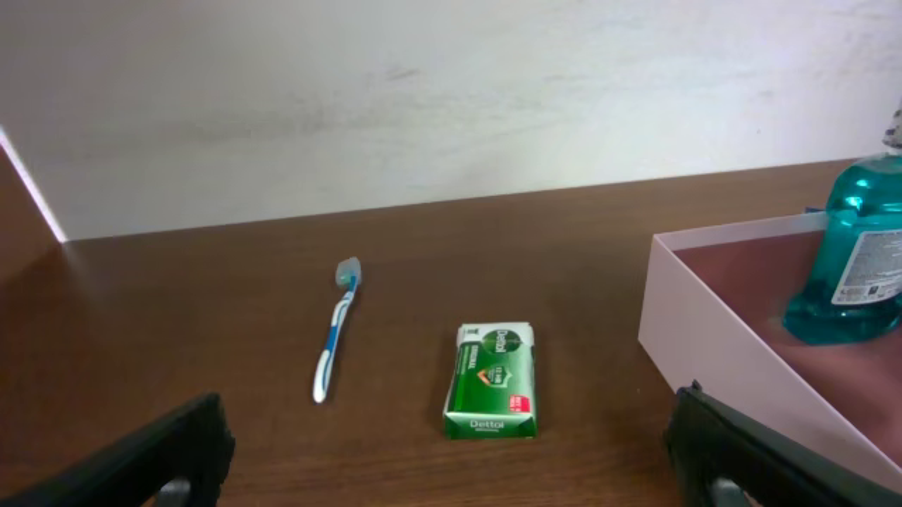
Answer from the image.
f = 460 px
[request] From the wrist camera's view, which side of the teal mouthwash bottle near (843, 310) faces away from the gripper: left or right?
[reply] right
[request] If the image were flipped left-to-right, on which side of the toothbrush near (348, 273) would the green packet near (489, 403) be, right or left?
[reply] left
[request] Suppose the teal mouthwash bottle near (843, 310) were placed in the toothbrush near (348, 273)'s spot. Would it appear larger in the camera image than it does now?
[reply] no
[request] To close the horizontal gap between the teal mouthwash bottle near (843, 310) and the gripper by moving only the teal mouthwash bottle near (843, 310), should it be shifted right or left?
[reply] left
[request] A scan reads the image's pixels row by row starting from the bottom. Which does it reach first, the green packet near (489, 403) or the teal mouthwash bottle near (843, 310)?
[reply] the green packet
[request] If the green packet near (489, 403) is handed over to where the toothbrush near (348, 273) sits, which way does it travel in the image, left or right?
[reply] left
